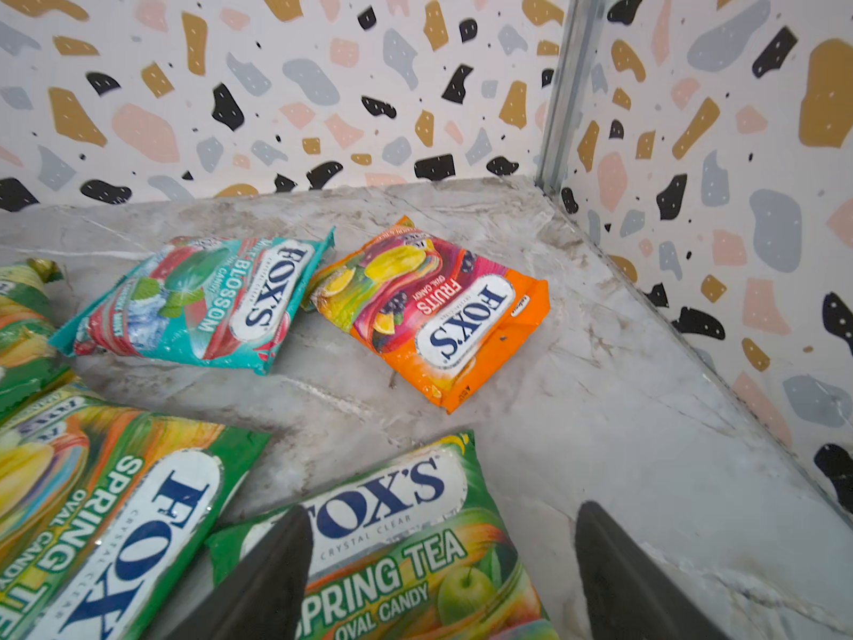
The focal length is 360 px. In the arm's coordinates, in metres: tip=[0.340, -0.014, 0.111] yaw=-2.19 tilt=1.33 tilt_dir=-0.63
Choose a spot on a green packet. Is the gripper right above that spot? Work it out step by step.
Green packet: at (385, 559)
Going straight down, the gripper lands at: (435, 601)
Gap right in the image ≈ -0.021 m
Gap up in the image ≈ 0.013 m
Image right, in the arm's axes = (cos(yaw), sin(yaw)) = (cos(-2.19), sin(-2.19)) = (-0.580, -0.814)
Image up, in the arm's axes = (-sin(yaw), cos(yaw)) = (0.814, -0.580)
Move = gap right × image right + gap up × image up = -0.021 × (-0.580, -0.814) + 0.013 × (0.814, -0.580) = (0.023, 0.010) m
New position = tip + move = (0.340, -0.014) + (0.023, 0.010) = (0.363, -0.004) m
Length of the move = √(0.023² + 0.010²) = 0.025 m
Lined up (within 0.02 m)? 0.025 ≥ 0.02, so no
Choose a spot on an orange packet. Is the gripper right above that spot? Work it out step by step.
Orange packet: at (427, 310)
Going straight down, the gripper lands at: (435, 601)
Gap right in the image ≈ -0.007 m
Gap up in the image ≈ 0.157 m
Image right, in the arm's axes = (cos(yaw), sin(yaw)) = (cos(-2.19), sin(-2.19)) = (-0.580, -0.814)
Image up, in the arm's axes = (-sin(yaw), cos(yaw)) = (0.814, -0.580)
Move = gap right × image right + gap up × image up = -0.007 × (-0.580, -0.814) + 0.157 × (0.814, -0.580) = (0.132, -0.085) m
New position = tip + move = (0.340, -0.014) + (0.132, -0.085) = (0.472, -0.099) m
Length of the move = √(0.132² + (-0.085)²) = 0.157 m
Lined up (within 0.02 m)? 0.157 ≥ 0.02, so no
